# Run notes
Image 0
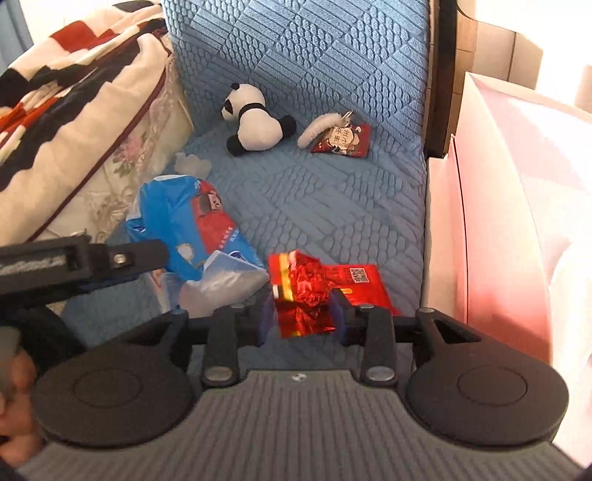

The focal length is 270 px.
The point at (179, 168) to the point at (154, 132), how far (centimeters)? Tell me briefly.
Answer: Somewhere around 6.9 cm.
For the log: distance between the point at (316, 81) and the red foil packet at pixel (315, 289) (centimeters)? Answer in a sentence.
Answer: It comes to 29.2 cm.
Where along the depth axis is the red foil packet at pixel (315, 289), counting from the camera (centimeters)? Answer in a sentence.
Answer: That's 13.8 cm.
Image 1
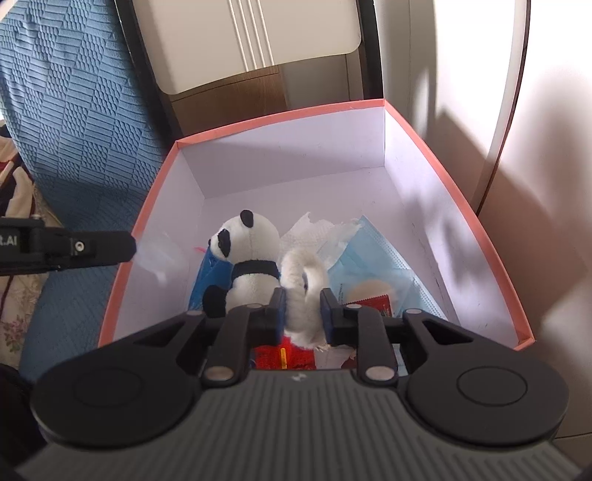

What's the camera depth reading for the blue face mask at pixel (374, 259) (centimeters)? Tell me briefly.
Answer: Looks like 27.5 cm.
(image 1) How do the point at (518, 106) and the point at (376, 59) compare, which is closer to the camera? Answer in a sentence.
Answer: The closer one is the point at (518, 106).
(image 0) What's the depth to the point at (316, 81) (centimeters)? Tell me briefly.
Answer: Depth: 32.5 cm.
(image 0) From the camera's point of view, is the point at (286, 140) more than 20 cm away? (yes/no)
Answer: Yes.
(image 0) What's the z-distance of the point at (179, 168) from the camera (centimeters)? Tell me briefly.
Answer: Estimated at 35.7 cm.
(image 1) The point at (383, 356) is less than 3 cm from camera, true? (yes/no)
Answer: No.
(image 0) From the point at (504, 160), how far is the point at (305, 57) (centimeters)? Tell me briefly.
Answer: Around 27.1 cm.
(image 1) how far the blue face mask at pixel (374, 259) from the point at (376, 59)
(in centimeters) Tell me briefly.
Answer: roughly 28.4 cm
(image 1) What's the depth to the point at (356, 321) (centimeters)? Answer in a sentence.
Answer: It's 9.2 cm away.
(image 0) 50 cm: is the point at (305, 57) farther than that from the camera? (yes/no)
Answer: No.
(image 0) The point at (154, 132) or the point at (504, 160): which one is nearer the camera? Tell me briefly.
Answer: The point at (504, 160), by the look of it.
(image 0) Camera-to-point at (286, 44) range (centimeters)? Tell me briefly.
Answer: Somewhere near 29.6 cm.
